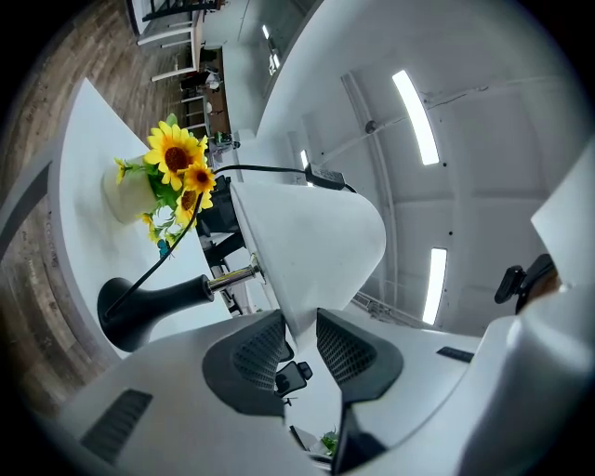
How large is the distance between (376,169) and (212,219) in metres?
2.744

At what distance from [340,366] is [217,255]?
142.9 cm

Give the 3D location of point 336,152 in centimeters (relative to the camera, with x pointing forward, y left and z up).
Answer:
(279.3, -82.3, 195.8)

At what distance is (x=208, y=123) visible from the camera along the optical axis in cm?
268.2

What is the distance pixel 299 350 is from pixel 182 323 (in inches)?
12.43

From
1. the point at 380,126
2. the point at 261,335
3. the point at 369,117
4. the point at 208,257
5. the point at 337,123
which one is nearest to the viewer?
the point at 261,335

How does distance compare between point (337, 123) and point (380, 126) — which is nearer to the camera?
point (380, 126)

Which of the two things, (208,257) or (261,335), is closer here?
(261,335)

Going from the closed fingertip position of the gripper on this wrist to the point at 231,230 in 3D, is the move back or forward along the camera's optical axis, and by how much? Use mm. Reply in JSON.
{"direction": "forward", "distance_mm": 1175}

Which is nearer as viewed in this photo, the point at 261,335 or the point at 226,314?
the point at 261,335

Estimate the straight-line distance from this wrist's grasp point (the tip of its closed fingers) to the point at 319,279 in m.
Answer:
0.024

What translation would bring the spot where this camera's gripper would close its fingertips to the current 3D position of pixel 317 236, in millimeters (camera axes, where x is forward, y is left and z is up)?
(4, -7, 56)

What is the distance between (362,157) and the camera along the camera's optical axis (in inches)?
95.29

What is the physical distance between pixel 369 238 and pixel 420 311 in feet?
11.577

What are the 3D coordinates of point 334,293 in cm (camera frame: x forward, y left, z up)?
(11.1, -2.9, -4.5)

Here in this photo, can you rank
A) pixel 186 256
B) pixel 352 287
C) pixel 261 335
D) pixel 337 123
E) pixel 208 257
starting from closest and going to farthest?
pixel 261 335 → pixel 352 287 → pixel 186 256 → pixel 208 257 → pixel 337 123

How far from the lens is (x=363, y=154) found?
236.2cm

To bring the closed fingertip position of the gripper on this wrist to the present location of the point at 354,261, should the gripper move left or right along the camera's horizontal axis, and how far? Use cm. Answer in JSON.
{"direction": "right", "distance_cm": 4.4}

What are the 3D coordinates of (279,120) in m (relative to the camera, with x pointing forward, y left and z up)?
(3.142, 0.539, 3.253)

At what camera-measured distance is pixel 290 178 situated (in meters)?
4.074

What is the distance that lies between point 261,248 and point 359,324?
7.8 cm

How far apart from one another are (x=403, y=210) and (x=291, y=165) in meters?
3.385

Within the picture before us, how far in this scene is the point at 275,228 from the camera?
10.0cm

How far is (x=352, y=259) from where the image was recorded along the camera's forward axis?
0.412ft

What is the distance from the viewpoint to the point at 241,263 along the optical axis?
11.966 feet

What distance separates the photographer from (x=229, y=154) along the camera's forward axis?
10.957 ft

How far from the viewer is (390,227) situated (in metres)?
2.423
